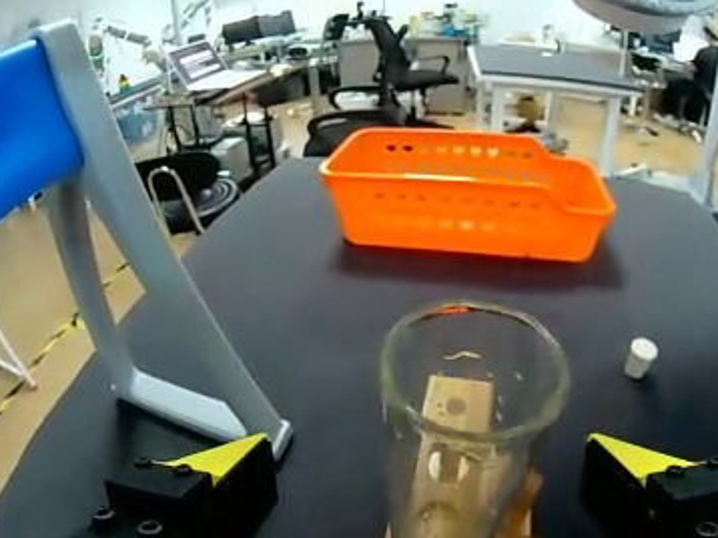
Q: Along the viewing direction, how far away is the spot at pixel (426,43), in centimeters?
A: 325.8 cm
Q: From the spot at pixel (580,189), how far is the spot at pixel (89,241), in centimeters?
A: 49.2 cm
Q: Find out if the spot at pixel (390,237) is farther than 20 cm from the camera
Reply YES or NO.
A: YES
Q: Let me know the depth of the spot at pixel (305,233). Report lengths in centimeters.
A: 49.5 cm
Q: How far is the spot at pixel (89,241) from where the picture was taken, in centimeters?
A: 22.7 cm
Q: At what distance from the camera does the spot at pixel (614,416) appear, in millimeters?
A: 246 mm
